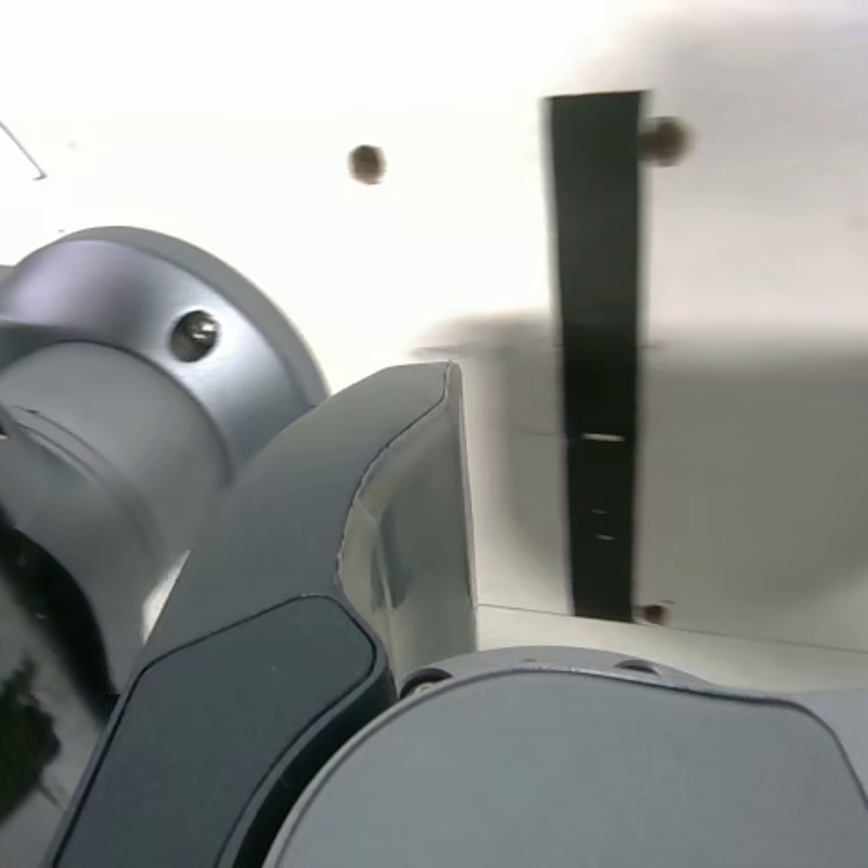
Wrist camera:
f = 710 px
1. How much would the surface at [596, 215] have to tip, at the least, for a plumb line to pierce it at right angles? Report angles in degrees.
0°.
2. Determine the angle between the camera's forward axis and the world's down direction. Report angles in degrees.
38°.
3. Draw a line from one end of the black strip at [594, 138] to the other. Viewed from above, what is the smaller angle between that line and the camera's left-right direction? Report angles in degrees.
82°.
